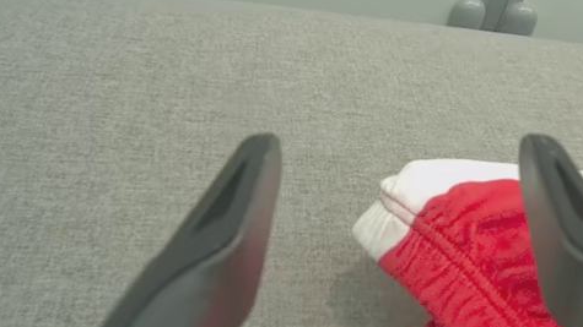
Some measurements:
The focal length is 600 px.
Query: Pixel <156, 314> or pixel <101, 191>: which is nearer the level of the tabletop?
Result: pixel <101, 191>
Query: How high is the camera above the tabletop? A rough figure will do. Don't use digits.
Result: seventeen centimetres
